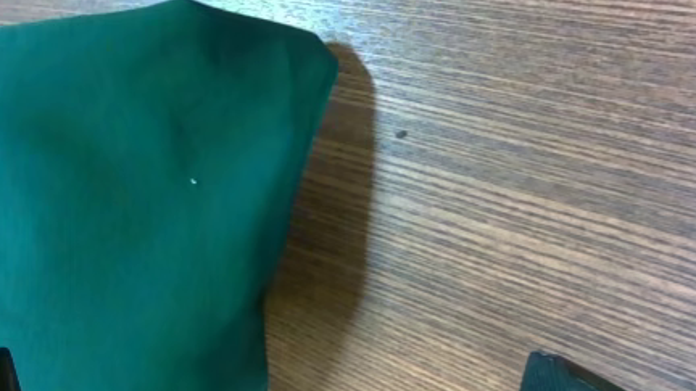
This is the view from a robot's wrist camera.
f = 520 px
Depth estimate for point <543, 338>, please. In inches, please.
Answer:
6.6 inches
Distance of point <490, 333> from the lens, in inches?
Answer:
6.8 inches
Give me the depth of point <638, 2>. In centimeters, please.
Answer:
15.4 centimeters
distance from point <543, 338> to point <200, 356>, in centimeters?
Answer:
10.8 centimeters
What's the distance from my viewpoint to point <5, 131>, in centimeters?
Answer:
15.2 centimeters
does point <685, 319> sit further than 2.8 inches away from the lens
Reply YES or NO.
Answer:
YES
